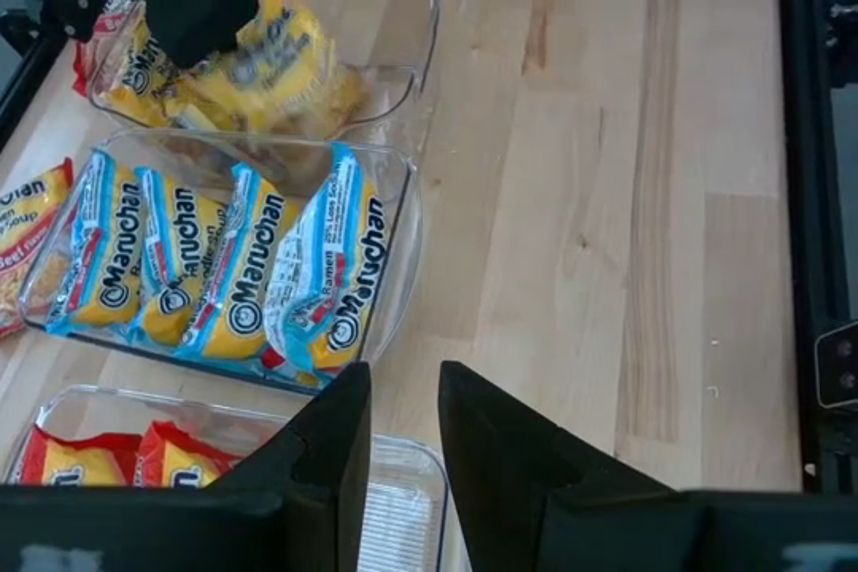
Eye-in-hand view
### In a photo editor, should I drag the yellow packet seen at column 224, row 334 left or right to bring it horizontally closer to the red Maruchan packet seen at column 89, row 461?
left

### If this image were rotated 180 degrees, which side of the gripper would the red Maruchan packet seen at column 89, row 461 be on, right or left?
right

